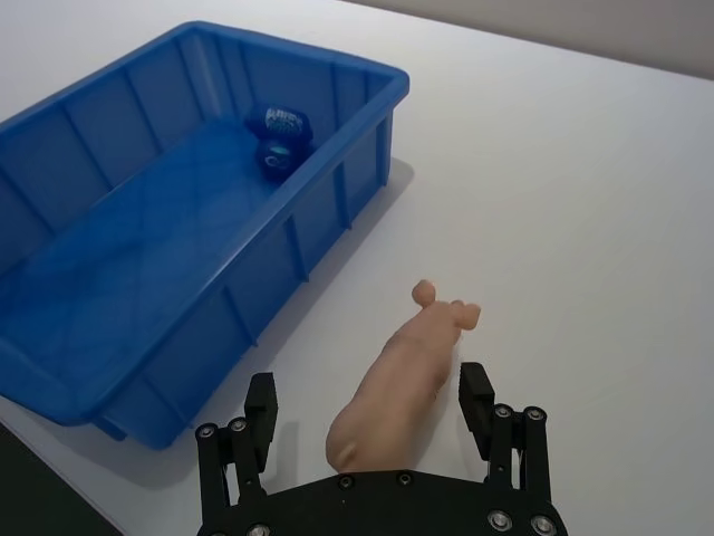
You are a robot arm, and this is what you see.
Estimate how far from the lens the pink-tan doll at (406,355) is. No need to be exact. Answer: About 169 mm.
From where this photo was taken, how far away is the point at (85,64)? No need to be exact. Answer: About 432 mm.
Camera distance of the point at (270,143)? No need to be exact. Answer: About 290 mm.
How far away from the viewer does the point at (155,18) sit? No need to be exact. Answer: About 494 mm.
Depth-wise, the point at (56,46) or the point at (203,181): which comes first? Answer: The point at (203,181).
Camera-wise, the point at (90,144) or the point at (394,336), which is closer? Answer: The point at (394,336).
